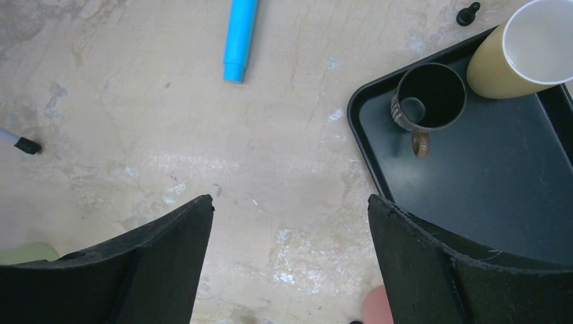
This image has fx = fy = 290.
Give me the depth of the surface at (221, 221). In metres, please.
0.410 m.
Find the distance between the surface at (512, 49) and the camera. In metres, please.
0.338 m.
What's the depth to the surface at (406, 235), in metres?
0.101 m.
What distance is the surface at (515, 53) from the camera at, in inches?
13.3 in.
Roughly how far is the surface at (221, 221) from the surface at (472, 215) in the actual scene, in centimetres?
32.8 cm.
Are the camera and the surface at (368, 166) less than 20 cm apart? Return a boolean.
False
